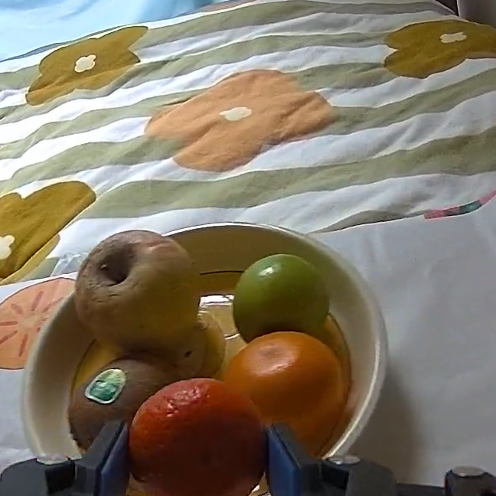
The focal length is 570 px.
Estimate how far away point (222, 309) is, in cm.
35.8
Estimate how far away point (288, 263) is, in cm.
30.3
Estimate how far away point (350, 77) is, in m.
0.880
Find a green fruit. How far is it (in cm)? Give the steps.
Pixel: (282, 293)
Opposite edges: (233, 300), (329, 294)
Size in pixels = √((329 − 233)² + (300 − 294)²) = 96 px
Actual size ≈ 5.2 cm
Depth = focal length × actual size / size in pixels = 570 × 5.2 / 96 = 30.9 cm
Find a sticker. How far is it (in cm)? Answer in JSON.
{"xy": [106, 384], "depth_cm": 29.1}
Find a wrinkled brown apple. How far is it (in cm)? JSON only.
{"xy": [135, 288], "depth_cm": 30.7}
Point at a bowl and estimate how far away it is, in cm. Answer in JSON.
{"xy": [372, 358], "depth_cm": 27.6}
